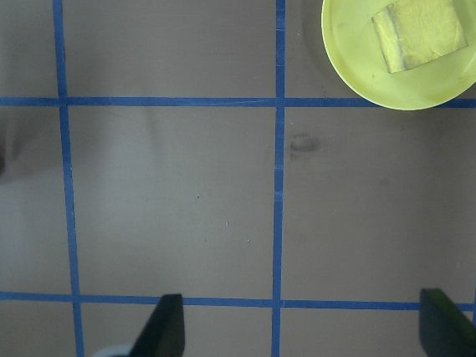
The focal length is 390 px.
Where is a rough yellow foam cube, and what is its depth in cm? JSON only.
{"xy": [419, 30], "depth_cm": 34.7}
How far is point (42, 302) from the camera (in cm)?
47.0
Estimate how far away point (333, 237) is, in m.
0.45
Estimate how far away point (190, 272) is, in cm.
45.8
